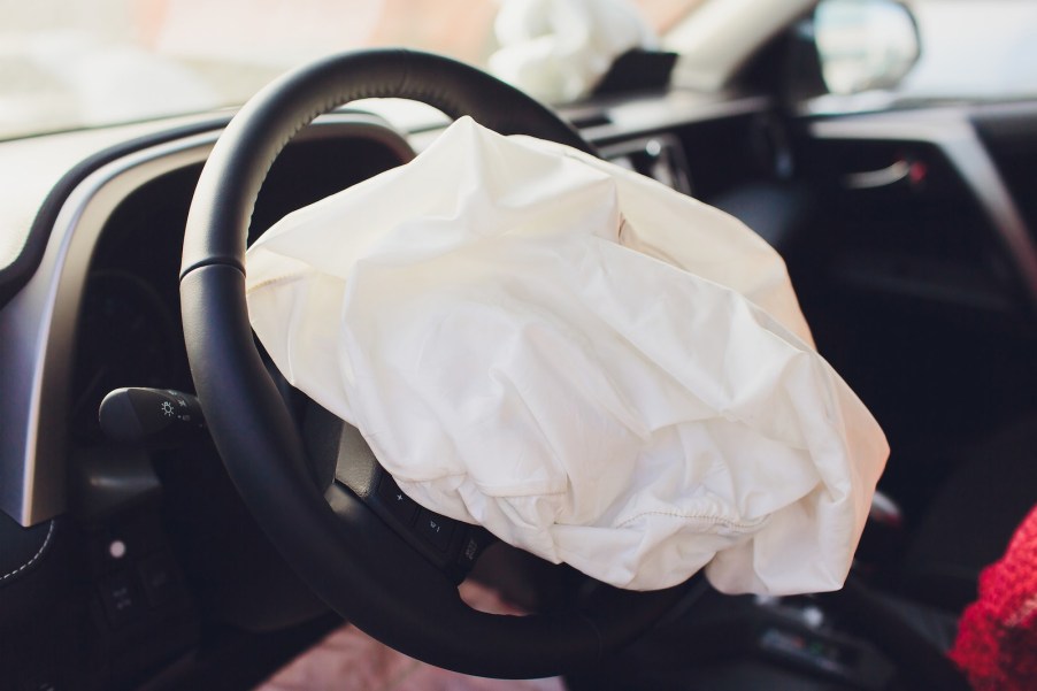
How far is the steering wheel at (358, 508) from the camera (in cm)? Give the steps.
Edges: (349, 51), (484, 678)
True span ≈ 38.3 cm
Apparent span = √((484 - 349)² + (678 - 51)²) = 641 px
Focal length ≈ 860 px
Depth = focal length · true span / apparent span = 860 · 38.3 / 641 = 51.4 cm
